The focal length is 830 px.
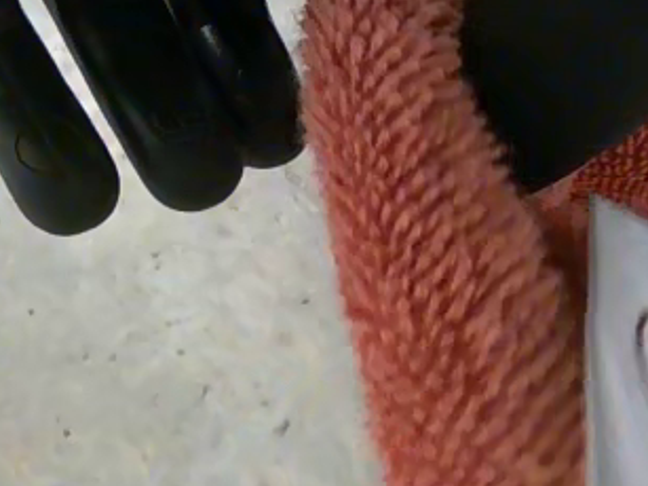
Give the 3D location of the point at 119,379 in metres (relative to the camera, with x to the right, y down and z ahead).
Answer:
(-0.144, 0.095, 0.579)

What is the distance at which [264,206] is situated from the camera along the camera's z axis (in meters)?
0.63

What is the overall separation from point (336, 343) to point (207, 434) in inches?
4.28

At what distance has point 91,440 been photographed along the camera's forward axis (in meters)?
0.56

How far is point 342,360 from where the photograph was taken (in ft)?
1.92

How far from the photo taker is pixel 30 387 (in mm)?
575

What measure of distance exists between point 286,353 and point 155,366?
93 millimetres

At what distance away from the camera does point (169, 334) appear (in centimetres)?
59.1

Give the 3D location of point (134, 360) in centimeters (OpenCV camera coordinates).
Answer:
(-13.5, 8.3, 58.3)

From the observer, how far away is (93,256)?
0.61 metres

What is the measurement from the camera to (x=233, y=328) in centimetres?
59.3

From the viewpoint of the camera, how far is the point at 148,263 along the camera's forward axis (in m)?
0.61

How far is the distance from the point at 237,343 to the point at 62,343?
126 mm

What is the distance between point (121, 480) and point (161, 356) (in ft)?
0.29
